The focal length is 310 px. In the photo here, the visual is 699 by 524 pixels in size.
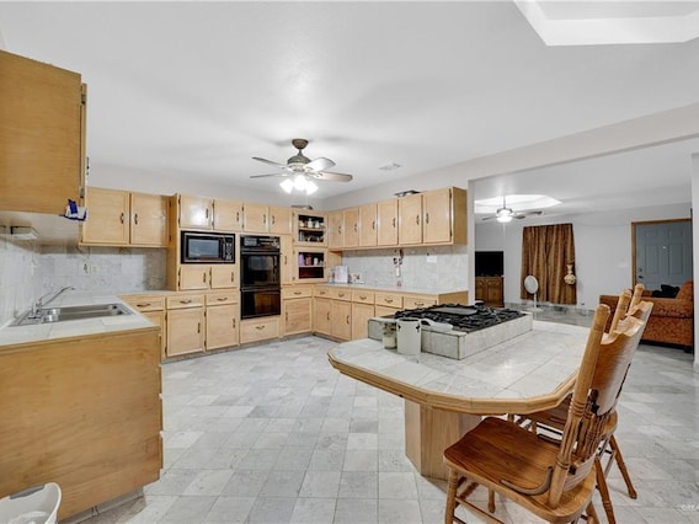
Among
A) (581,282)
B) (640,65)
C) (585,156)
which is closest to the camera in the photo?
(640,65)

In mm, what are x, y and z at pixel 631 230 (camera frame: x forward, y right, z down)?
(6881, 6420, -710)

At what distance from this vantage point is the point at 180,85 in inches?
87.5

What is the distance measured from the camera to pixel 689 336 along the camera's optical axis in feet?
13.2

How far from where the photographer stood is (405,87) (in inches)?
87.4

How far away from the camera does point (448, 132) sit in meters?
2.99

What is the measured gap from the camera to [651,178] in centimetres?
443

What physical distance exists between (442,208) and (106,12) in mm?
3382

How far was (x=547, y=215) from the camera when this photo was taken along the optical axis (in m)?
7.82

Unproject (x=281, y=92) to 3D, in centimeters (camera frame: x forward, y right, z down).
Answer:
(227, -49, -123)

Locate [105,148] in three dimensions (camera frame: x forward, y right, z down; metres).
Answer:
(3.41, -2.60, -1.21)

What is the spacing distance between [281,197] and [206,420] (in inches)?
153

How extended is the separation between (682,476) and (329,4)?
3247 millimetres

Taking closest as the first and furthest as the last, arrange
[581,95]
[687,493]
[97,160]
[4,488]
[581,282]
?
[4,488] → [687,493] → [581,95] → [97,160] → [581,282]

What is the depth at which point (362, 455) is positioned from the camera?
6.70 ft

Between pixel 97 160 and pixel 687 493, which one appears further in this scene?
pixel 97 160

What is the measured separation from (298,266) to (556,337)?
4109 millimetres

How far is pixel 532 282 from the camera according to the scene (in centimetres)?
802

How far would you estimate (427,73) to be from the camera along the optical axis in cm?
205

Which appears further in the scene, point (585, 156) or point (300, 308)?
point (300, 308)

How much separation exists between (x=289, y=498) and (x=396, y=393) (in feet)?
3.65

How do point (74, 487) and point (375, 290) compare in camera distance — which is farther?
point (375, 290)

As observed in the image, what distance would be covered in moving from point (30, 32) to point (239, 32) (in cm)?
115
